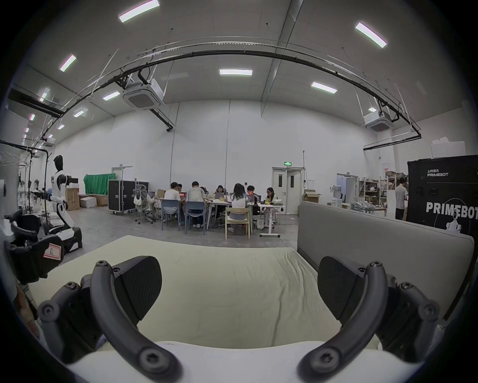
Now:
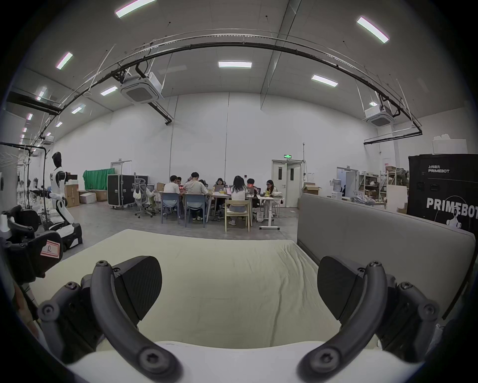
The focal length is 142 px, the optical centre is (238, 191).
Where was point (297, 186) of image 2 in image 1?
[298, 193]
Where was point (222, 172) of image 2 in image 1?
[223, 180]
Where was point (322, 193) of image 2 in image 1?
[322, 200]
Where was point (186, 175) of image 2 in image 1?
[187, 182]
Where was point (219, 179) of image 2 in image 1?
[220, 187]
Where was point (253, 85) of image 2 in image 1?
[254, 92]
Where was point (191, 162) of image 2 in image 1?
[192, 170]
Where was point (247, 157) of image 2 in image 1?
[247, 165]
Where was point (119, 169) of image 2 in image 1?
[120, 174]
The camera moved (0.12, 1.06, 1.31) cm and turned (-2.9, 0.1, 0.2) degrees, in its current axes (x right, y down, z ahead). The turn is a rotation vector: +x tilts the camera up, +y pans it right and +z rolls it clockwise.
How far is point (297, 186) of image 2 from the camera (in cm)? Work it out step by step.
Match in image 1: (298, 193)
Lens distortion: small
Corrected for the turn = (298, 193) rotated by (2.9, -0.1, -0.2) degrees = (298, 186)
Parallax in x = 298 - 297 = 1 px, too small to triangulate
Depth ~ 647.2 cm
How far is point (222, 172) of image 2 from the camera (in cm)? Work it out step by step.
Match in image 1: (223, 180)
Lens distortion: small
Corrected for the turn = (223, 180) rotated by (2.9, -0.1, -0.2) degrees = (223, 173)
Parallax in x = 223 - 222 = 1 px, too small to triangulate
Depth ~ 609.8 cm
